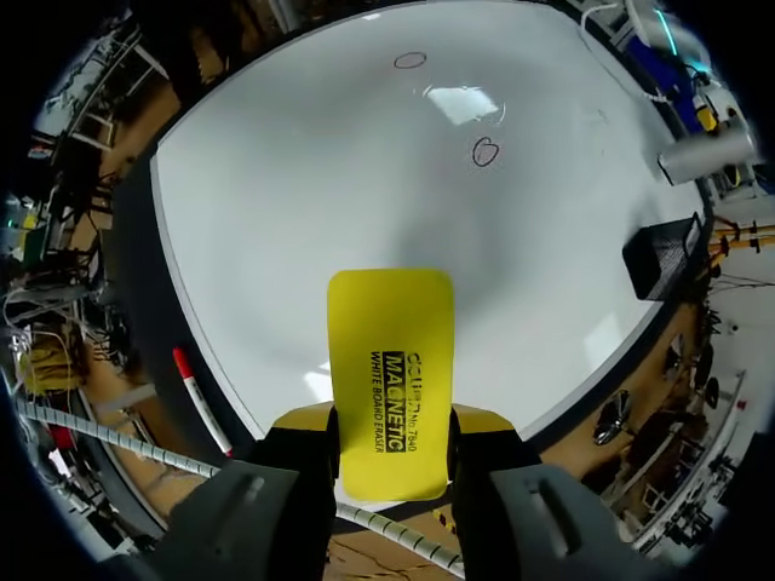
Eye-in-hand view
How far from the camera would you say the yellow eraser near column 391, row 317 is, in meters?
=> 0.089 meters.
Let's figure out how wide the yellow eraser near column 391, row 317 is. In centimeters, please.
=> 4.3 centimeters.
